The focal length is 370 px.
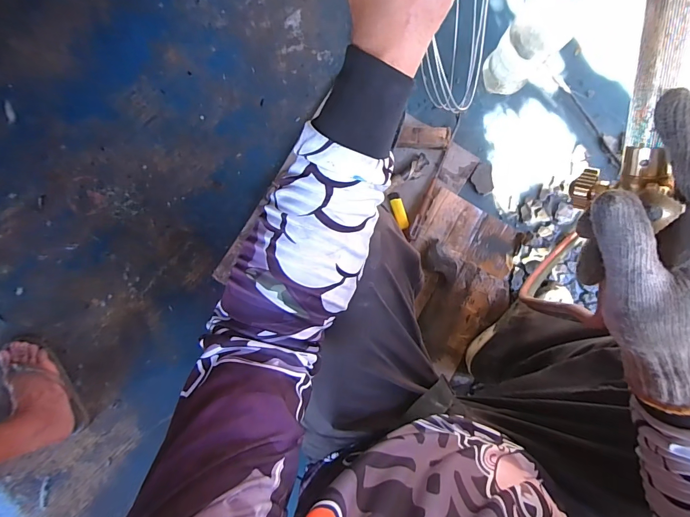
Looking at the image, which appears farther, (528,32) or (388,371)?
(528,32)

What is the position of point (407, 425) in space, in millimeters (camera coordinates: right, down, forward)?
(70, 187, 417)

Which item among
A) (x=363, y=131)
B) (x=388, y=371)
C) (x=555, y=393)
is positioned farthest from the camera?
(x=555, y=393)

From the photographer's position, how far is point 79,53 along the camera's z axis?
0.937 metres

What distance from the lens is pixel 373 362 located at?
0.407 m

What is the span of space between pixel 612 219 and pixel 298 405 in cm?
24.2

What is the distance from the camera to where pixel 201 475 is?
0.716ft

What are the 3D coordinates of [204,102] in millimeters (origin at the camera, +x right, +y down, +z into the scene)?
(-324, -361, 861)

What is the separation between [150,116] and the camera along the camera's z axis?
866 millimetres

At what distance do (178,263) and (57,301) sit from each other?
0.293 m

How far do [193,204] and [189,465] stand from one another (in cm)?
73.0

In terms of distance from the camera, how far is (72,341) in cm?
87.0

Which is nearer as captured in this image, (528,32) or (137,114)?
(528,32)

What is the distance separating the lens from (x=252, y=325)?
0.288 m

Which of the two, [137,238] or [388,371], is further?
[137,238]

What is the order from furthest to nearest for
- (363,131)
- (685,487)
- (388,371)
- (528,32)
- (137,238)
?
(137,238), (528,32), (388,371), (685,487), (363,131)

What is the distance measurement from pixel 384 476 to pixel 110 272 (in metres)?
0.792

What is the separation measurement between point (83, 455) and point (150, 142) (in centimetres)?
75.0

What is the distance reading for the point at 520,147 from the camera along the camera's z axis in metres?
0.821

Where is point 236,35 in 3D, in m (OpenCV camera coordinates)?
(-0.249, -0.515, 0.859)

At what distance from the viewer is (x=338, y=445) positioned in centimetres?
48.0

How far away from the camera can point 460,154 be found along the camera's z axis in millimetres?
807

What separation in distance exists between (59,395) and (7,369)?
118mm
